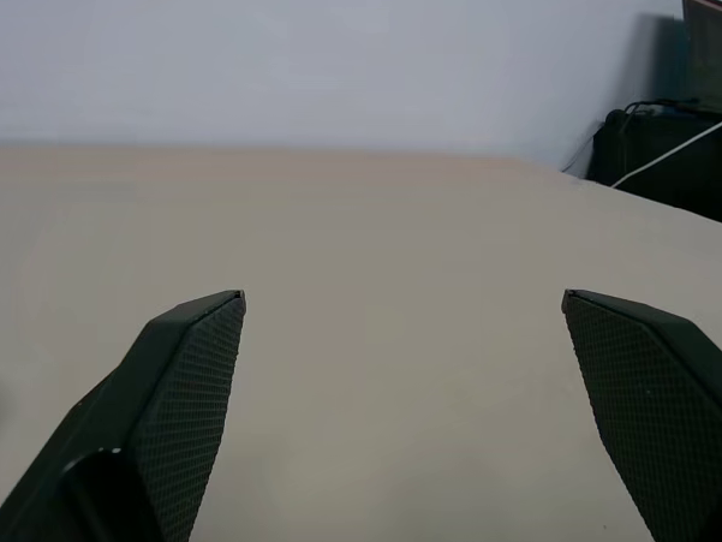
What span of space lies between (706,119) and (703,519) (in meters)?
0.952

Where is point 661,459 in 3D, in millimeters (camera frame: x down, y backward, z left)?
(28, -70, -45)

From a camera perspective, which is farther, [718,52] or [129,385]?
[718,52]

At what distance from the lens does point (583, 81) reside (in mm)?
829

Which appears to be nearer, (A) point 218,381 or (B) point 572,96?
(A) point 218,381

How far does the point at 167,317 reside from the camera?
0.079 metres

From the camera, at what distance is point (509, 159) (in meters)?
0.808

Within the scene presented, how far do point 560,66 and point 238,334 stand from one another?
884 mm

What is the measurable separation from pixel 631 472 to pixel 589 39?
92.1cm

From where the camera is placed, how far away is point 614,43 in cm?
82.0

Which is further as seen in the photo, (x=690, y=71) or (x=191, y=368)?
(x=690, y=71)

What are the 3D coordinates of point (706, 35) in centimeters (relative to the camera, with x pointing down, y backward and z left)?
(-41.5, -81.0, -60.8)

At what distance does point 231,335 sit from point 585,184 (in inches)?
29.39

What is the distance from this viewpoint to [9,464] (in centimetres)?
16.6

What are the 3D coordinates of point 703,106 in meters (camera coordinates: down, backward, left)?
(-0.286, -0.800, -0.593)

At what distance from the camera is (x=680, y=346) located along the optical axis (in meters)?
0.070

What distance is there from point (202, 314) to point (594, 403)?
75 mm

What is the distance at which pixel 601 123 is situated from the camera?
86.7 centimetres

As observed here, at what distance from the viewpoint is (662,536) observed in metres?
0.070

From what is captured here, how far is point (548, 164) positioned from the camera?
870 millimetres

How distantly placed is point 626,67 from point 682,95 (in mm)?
145
